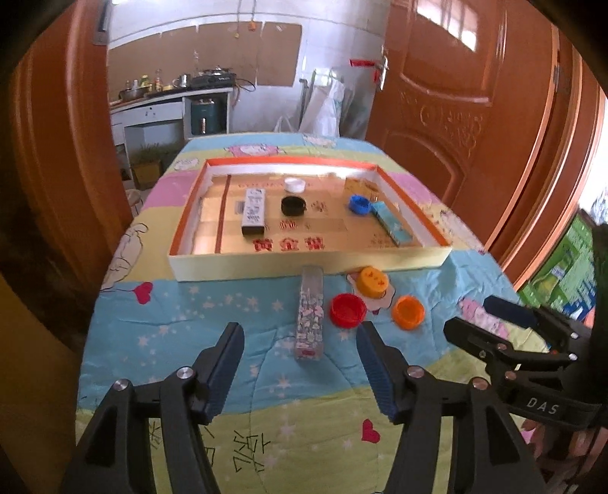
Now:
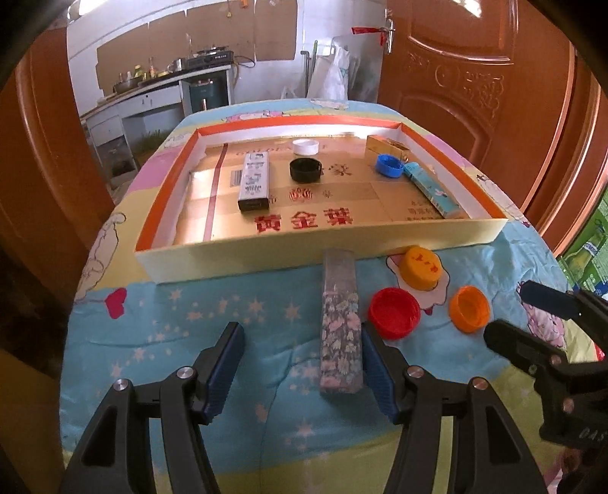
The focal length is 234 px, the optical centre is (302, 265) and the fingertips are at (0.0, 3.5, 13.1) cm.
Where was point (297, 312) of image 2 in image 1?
[281, 306]
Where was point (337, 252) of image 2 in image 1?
[311, 268]
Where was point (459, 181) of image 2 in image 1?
[417, 217]
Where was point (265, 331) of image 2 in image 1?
[259, 317]
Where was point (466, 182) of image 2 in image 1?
[423, 219]
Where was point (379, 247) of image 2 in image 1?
[342, 266]
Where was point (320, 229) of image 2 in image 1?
[300, 251]
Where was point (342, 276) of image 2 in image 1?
[314, 284]
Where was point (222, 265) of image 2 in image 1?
[229, 271]
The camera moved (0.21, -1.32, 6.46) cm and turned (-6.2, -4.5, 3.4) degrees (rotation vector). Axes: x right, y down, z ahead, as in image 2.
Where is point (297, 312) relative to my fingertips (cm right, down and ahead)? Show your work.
In image 1: (281, 306)
Lens distortion: small
With the camera's turn undone = (281, 306) rotated by (6.2, 4.5, -3.4) degrees = (301, 281)
Shift in y = 281 - 312 = -31 px
Pixels from centre = 281 - 265 = 16 px
Depth = (focal length * move down - pixels from centre * move ahead) / shift = (234 * (-1.32) - 16 * 6.46) / (-31) = (-308.88 - 103.36) / (-31) = -412.24 / (-31) = 13.3 cm
Right of the camera = (x - centre x) * depth / focal length = (297 - 302) * 13.3 / 234 = -0.3 cm
Down from the camera = (y - centre y) * depth / focal length = (312 - 265) * 13.3 / 234 = 2.7 cm
From the fingertips = (right, down, depth) - fingertips = (-0.3, 2.7, 13.3) - (0.0, 3.5, 13.1) = (-0.3, -0.8, 0.2) cm
Between the fingers? yes
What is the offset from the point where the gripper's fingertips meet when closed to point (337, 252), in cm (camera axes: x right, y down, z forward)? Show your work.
In image 1: (311, 268)
Lens distortion: too large to triangulate
Estimated depth ≈ 14.0 cm
Right of the camera = (x - centre x) * depth / focal length = (337 - 302) * 14.0 / 234 = 2.1 cm
Down from the camera = (y - centre y) * depth / focal length = (252 - 265) * 14.0 / 234 = -0.8 cm
From the fingertips = (right, down, depth) - fingertips = (2.1, -0.8, 14.0) - (0.0, 3.5, 13.1) = (2.1, -4.3, 0.9) cm
Between the fingers? no
